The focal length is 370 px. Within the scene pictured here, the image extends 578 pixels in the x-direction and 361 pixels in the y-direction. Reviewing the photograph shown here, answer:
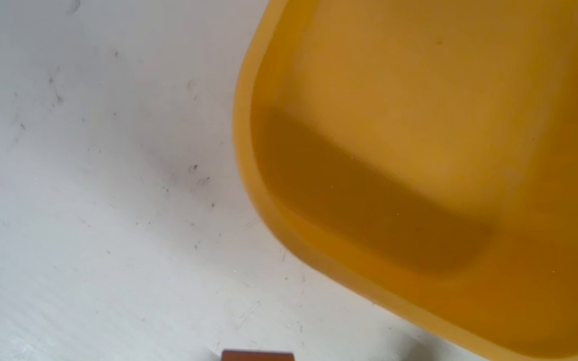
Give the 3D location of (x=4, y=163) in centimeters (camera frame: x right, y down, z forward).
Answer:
(-13.0, -0.7, 15.4)

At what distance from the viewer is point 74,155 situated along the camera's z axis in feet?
0.530

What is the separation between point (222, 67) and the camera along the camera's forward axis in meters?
0.178

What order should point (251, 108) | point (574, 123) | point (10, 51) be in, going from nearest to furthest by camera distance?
1. point (251, 108)
2. point (10, 51)
3. point (574, 123)

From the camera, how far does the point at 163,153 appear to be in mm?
171

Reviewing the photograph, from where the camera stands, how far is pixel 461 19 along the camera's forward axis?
206 mm

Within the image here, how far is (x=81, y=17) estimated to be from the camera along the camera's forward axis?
16.4 cm

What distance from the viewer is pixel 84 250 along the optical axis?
0.528ft

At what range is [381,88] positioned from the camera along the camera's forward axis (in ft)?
0.637

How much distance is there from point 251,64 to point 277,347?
0.127 m

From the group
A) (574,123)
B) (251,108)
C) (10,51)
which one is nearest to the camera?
(251,108)

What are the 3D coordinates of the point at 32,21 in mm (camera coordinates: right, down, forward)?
(-119, -69, 159)

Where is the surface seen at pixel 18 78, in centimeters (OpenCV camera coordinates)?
(-12.5, -4.4, 15.7)

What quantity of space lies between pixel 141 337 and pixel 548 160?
21.2 cm

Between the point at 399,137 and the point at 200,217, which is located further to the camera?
the point at 399,137

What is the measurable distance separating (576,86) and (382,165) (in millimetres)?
105

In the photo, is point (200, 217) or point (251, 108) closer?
point (251, 108)

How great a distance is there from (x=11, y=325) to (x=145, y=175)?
8.6 centimetres

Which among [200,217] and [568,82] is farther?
[568,82]

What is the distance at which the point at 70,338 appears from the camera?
15.8cm

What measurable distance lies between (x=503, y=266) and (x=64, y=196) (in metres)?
0.208

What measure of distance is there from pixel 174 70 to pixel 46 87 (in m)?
0.059

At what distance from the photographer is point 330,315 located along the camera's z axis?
0.187 m
